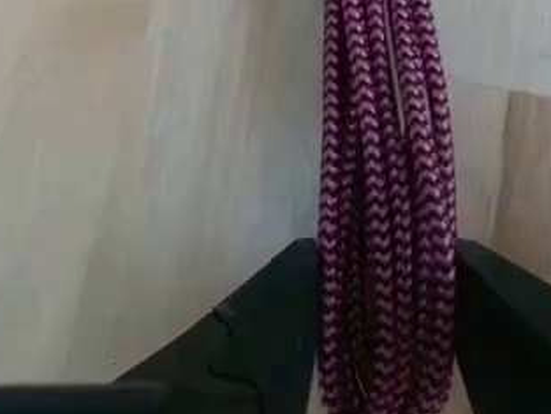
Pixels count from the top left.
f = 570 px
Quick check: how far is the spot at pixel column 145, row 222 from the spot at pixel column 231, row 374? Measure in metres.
about 0.050 meters
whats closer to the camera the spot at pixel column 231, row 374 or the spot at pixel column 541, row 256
the spot at pixel column 231, row 374
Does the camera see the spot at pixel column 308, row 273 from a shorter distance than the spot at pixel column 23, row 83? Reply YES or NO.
YES
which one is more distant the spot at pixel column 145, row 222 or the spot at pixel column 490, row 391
the spot at pixel column 145, row 222
